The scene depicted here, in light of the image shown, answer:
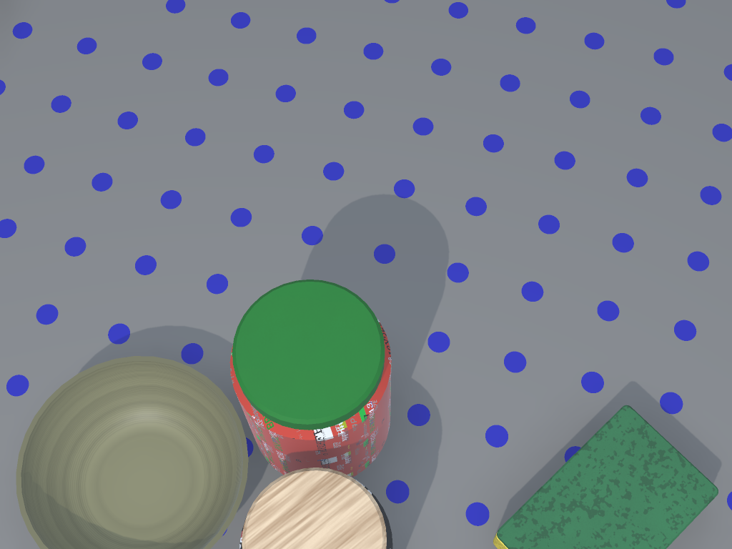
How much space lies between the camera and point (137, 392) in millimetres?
701

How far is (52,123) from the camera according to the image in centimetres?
79.5

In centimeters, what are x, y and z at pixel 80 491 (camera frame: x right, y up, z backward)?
(-17.2, -13.0, -68.9)

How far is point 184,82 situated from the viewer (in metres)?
0.806

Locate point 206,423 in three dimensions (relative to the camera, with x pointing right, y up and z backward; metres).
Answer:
(-0.096, -0.090, -0.696)

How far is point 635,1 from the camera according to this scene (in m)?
0.826

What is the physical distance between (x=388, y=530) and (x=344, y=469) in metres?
0.078

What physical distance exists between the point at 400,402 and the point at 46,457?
21.6 centimetres

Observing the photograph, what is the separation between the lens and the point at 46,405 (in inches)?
26.50

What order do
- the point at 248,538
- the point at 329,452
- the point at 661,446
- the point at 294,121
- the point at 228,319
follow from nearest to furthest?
the point at 248,538 → the point at 329,452 → the point at 661,446 → the point at 228,319 → the point at 294,121

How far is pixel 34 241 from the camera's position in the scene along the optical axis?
0.760 meters

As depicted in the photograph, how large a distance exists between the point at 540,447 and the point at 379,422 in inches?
4.84

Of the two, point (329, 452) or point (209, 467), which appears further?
point (209, 467)

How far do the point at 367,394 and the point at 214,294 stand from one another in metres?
0.199

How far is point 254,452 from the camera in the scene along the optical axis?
2.308 feet

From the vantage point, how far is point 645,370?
0.720m

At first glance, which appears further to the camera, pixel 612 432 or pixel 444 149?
pixel 444 149
